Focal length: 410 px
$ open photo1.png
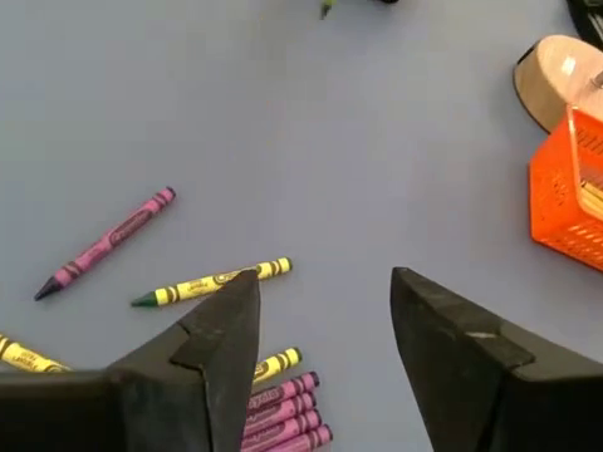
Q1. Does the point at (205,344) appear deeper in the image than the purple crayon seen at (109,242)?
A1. no

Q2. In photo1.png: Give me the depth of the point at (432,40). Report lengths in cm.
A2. 42.0

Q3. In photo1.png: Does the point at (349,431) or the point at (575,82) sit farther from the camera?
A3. point at (575,82)

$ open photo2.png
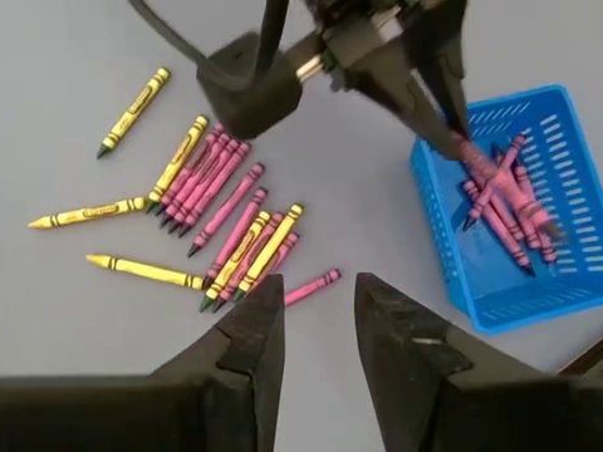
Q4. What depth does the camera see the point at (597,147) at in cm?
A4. 34.4

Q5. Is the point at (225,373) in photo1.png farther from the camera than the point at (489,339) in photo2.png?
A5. no

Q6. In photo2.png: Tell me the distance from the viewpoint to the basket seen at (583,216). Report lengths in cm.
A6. 29.6

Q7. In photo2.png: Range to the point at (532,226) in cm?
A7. 32.1

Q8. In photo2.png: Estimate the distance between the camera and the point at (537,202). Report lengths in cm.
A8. 32.7

